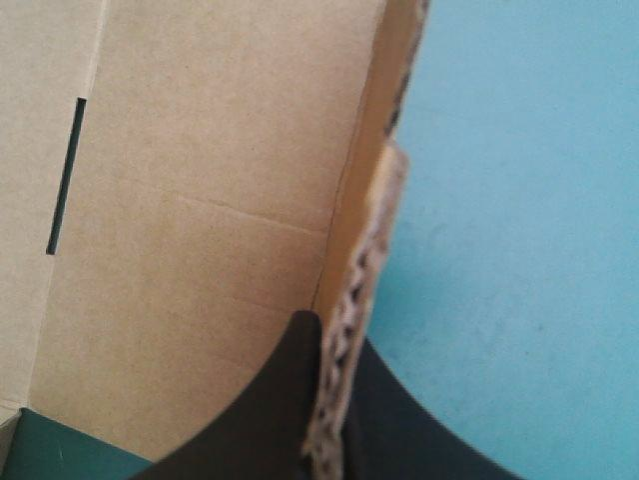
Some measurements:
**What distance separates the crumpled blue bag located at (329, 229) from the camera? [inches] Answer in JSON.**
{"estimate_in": null}

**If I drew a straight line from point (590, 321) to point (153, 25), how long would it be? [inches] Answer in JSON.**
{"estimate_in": 7.9}

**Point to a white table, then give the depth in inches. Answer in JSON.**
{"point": null, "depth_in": null}

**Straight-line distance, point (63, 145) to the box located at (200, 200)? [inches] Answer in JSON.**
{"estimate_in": 2.2}

